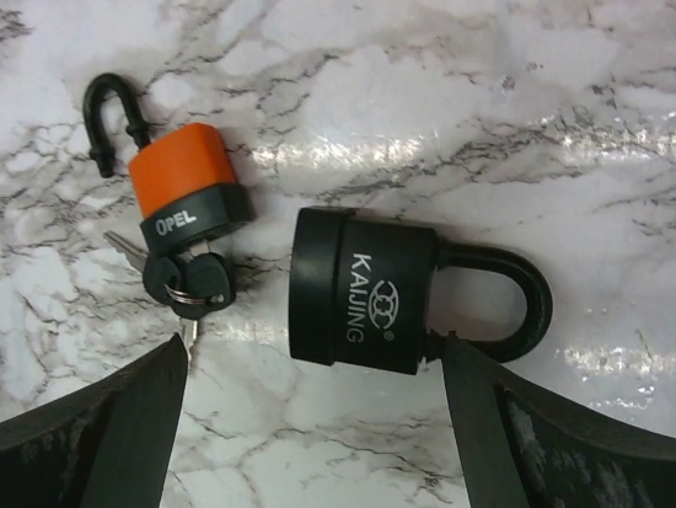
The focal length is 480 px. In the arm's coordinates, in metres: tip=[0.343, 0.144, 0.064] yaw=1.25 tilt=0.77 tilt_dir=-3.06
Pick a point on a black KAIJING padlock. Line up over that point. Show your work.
Black KAIJING padlock: at (361, 273)
Where the gripper would land: (338, 334)
Error right in the image ≈ 0.009 m
Error up in the image ≈ 0.022 m
Image right, in the arm's axes = (cos(yaw), sin(yaw)) = (cos(1.25), sin(1.25)) = (0.315, 0.949)
Image up, in the arm's axes = (-sin(yaw), cos(yaw)) = (-0.949, 0.315)
Move = error right × image right + error up × image up = 0.009 × (0.315, 0.949) + 0.022 × (-0.949, 0.315) = (-0.018, 0.015) m
New position = tip + move = (0.343, 0.144) + (-0.018, 0.015) = (0.325, 0.159) m
Length of the move = √((-0.018)² + 0.015²) = 0.023 m
Lined up already (within 0.02 m)? 0.023 ≥ 0.02, so no
